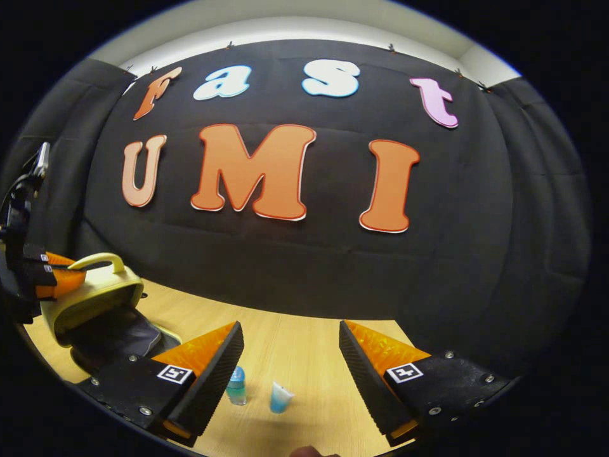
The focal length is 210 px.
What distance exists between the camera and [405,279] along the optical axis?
61.0 cm

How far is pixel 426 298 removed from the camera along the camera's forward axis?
2.024 feet

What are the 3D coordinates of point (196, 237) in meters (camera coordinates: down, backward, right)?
(0.031, -0.612, -0.359)

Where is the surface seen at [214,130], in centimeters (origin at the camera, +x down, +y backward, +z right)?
(-37.0, -55.4, -28.8)

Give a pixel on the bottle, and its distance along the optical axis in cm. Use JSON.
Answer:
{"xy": [237, 385], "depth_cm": 21.8}

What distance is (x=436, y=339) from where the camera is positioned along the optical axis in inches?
25.28

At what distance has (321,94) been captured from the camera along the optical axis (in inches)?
21.13

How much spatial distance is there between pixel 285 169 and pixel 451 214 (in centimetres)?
57.0

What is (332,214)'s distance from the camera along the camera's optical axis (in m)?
0.578

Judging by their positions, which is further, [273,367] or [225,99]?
[225,99]

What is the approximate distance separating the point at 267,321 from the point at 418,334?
0.623 m

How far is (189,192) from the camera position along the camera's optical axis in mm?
583

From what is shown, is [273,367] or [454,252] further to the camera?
[454,252]

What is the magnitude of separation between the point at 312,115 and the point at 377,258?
0.537 metres

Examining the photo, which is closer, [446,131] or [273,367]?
[273,367]

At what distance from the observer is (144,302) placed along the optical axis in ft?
1.753

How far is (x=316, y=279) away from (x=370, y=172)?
40.5 centimetres

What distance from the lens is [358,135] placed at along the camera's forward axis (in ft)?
1.787
